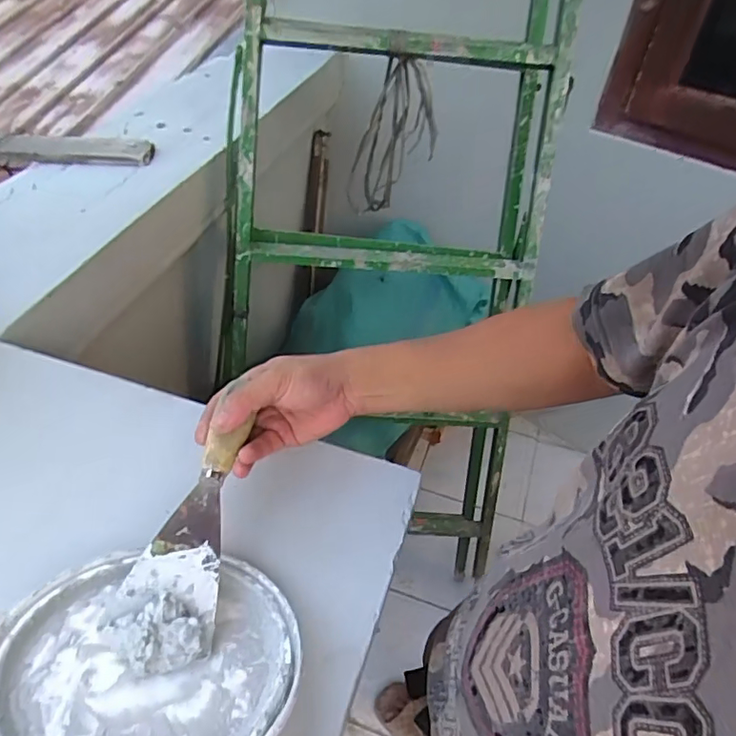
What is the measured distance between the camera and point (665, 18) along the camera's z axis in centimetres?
108.4

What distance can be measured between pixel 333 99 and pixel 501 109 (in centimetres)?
47.0

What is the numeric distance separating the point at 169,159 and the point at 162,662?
0.757 metres

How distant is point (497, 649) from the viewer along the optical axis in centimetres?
29.5

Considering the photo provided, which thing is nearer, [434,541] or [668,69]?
[668,69]

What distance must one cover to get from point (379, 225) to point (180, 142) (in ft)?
2.107

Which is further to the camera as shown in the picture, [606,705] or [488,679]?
[488,679]

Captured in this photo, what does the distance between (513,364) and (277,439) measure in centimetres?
19.6

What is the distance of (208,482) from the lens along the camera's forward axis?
1.278ft

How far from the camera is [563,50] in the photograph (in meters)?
0.800

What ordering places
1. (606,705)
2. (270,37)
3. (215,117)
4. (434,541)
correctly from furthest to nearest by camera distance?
(434,541) > (215,117) > (270,37) > (606,705)

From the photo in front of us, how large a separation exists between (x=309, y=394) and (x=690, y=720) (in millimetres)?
302

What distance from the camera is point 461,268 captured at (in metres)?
0.916

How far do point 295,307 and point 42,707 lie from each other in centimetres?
112.5

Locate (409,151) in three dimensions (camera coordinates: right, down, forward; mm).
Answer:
(68, -357, 942)

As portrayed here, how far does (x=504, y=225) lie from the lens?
98.8 centimetres

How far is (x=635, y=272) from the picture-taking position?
366 mm

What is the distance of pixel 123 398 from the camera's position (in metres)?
0.520

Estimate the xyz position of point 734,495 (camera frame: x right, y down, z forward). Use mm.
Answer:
(133, 47, 199)

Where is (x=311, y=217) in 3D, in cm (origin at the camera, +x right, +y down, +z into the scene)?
(-14.9, -38.9, 146.8)

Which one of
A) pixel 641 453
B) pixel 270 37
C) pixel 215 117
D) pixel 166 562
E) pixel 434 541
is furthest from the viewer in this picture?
pixel 434 541

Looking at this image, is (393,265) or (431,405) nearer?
(431,405)

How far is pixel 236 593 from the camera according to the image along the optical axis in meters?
0.370
